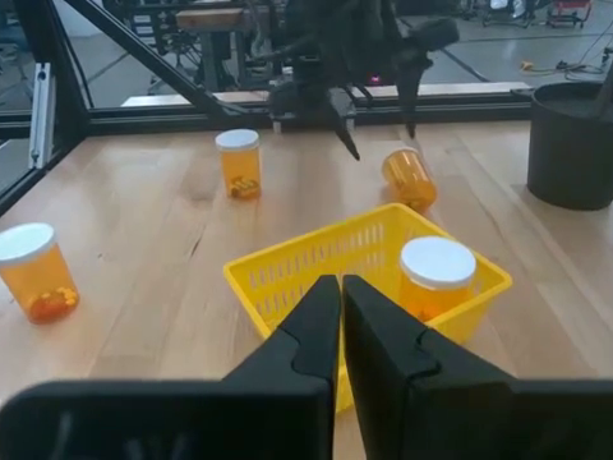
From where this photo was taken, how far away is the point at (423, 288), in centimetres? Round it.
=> 25
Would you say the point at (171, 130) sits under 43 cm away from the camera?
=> no
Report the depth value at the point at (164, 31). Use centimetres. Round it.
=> 184
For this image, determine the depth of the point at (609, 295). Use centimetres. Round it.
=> 33
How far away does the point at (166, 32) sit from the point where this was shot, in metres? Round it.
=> 1.84
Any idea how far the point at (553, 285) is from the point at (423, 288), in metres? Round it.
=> 0.15
